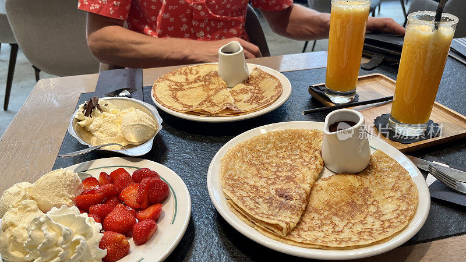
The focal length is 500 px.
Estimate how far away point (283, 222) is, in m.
0.551
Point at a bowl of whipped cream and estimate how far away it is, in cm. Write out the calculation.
Location: (116, 124)
Endpoints: (70, 120), (161, 128)
Size in the image = sqrt((161 - 70)**2 + (128 - 120)**2) = 91 px
Real size ~ 13.2 cm
Distance = focal length * real size / size in the image = 500 * 13.2 / 91 = 72.5 cm
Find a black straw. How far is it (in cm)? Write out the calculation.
Location: (348, 105)
Endpoints: (302, 113), (392, 98)
Size in the image = sqrt((392 - 302)**2 + (113 - 98)**2) = 91 px
Real size ~ 14.5 cm
Distance = focal length * real size / size in the image = 500 * 14.5 / 91 = 79.7 cm
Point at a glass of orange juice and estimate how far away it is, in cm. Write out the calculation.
Location: (420, 71)
Endpoints: (403, 134), (434, 12)
Size in the image = sqrt((434 - 403)**2 + (134 - 12)**2) = 126 px
Real size ~ 17.5 cm
Distance = focal length * real size / size in the image = 500 * 17.5 / 126 = 69.4 cm
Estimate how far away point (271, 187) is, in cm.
62.6
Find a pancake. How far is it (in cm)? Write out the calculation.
Location: (355, 208)
Endpoints: (271, 237), (414, 185)
Size in the image = sqrt((414 - 271)**2 + (237 - 185)**2) = 152 px
Real size ~ 17.8 cm
Distance = focal length * real size / size in the image = 500 * 17.8 / 152 = 58.6 cm
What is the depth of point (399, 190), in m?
0.599
